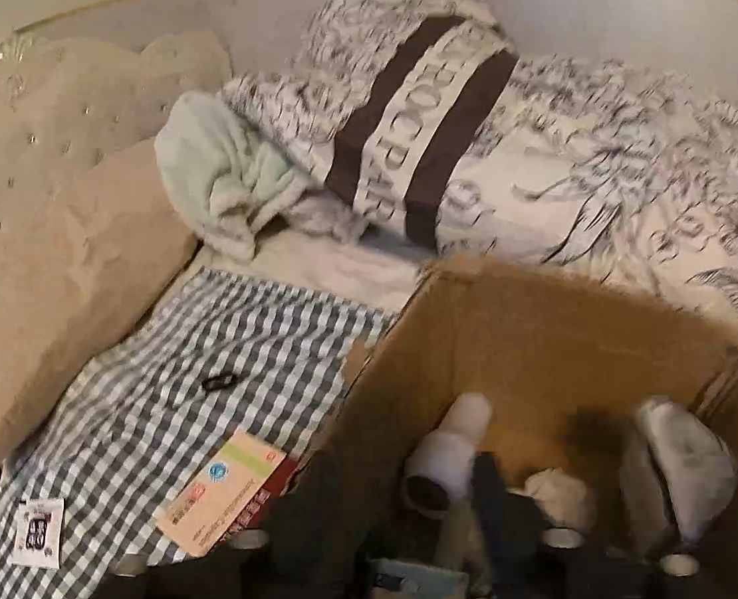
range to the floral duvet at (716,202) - 31.6 centimetres.
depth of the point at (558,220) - 35.0 centimetres.
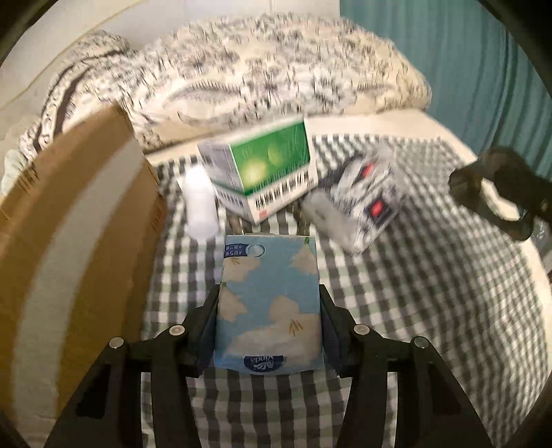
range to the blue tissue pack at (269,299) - 9.8 centimetres.
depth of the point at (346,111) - 36.8 centimetres.
